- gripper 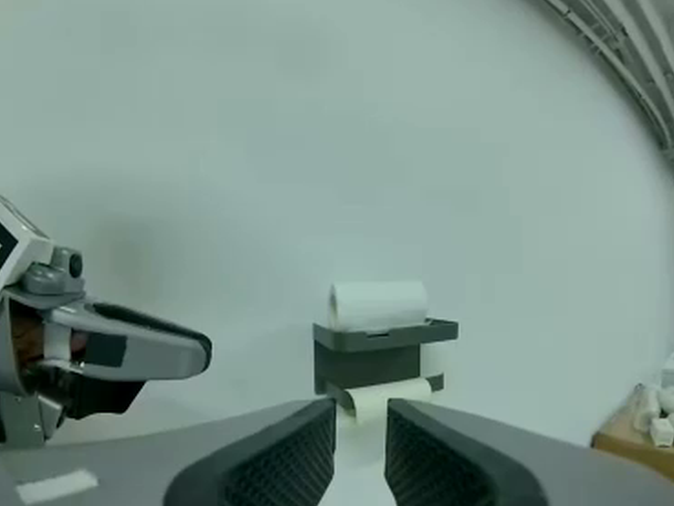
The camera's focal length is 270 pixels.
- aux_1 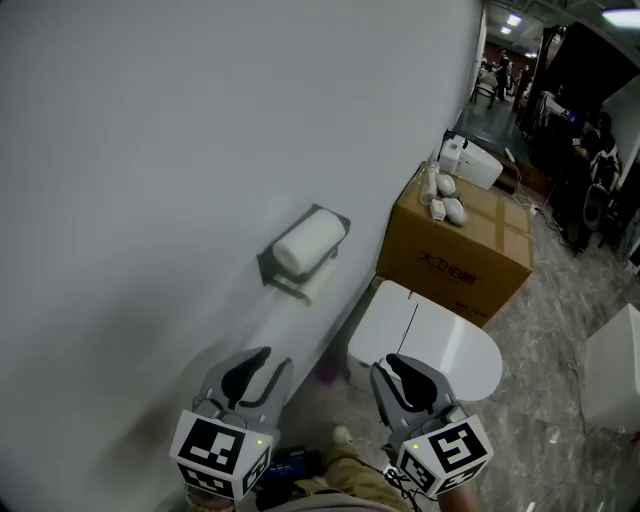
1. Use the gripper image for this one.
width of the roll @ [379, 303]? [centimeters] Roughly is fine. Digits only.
5
